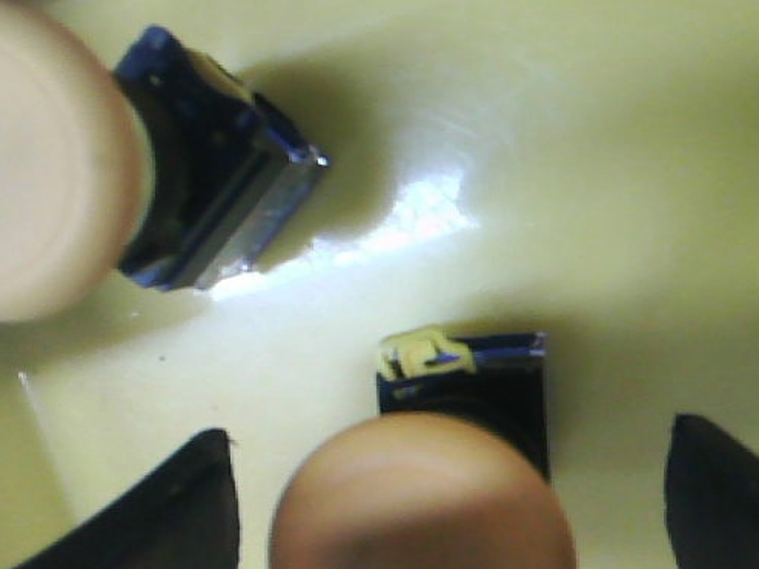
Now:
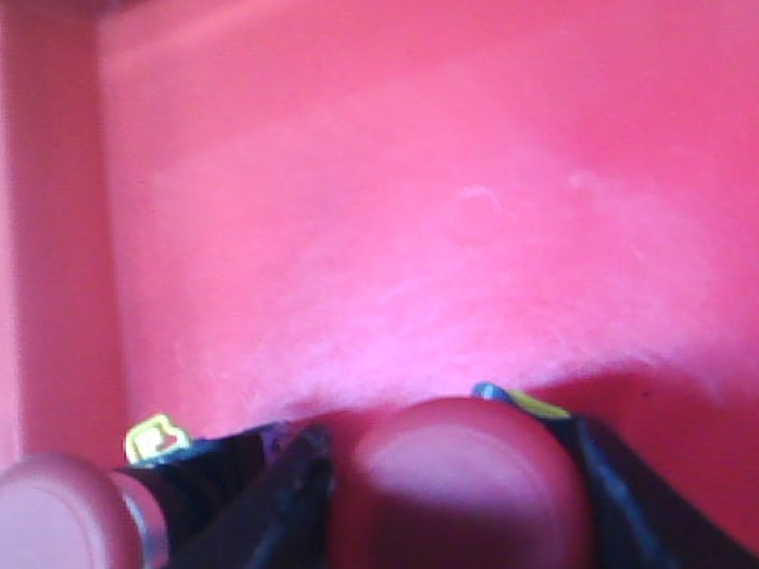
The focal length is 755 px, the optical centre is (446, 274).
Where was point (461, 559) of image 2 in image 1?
moved
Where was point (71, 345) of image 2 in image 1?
out of view
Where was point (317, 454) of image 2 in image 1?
on the gripper
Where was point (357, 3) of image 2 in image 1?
out of view
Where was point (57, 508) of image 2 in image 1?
out of view
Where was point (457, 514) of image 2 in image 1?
moved
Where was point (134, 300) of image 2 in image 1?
out of view
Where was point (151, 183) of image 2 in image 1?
out of view
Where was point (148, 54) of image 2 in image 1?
out of view
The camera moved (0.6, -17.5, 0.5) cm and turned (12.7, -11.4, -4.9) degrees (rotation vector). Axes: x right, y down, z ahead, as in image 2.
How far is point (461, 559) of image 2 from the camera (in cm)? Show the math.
In image 1: it moved, so can't triangulate
Depth by eye ≈ 8.6 cm
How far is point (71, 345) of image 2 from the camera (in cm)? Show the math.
In image 1: out of view, so can't triangulate
Depth by eye ≈ 21.3 cm
